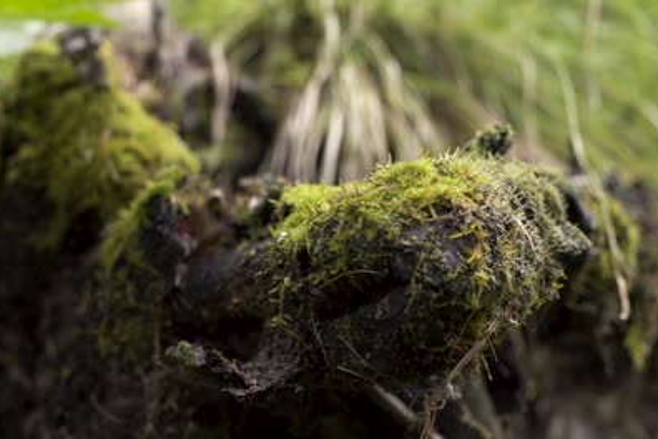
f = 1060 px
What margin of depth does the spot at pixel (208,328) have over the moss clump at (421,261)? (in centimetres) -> approximately 13.5cm
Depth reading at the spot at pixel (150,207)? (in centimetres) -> approximately 60.4cm
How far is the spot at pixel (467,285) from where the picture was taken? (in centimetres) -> approximately 44.7cm
